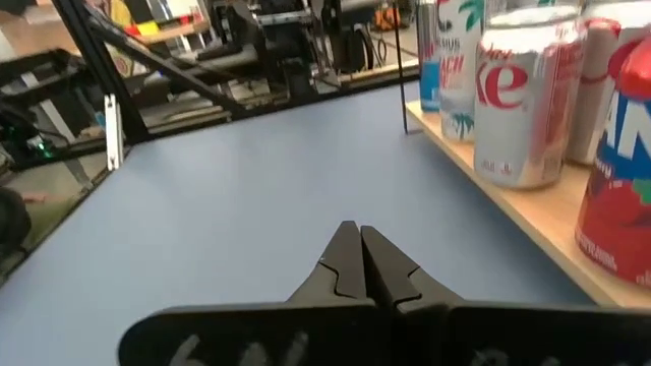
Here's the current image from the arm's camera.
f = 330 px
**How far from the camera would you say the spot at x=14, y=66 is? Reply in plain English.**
Looking through the camera, the spot at x=14, y=66 is about 69.6 cm away.

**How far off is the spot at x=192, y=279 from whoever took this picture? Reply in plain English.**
From the viewpoint of this photo, the spot at x=192, y=279 is 31.5 cm away.

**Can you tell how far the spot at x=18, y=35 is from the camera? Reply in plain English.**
Seen from the camera, the spot at x=18, y=35 lies at a depth of 219.8 cm.

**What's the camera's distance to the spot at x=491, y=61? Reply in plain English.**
Along the camera's viewing axis, the spot at x=491, y=61 is 22.1 cm out.

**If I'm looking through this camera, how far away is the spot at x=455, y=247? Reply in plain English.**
In camera coordinates, the spot at x=455, y=247 has a depth of 28.6 cm.

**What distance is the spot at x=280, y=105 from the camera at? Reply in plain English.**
In camera coordinates, the spot at x=280, y=105 has a depth of 69.6 cm.

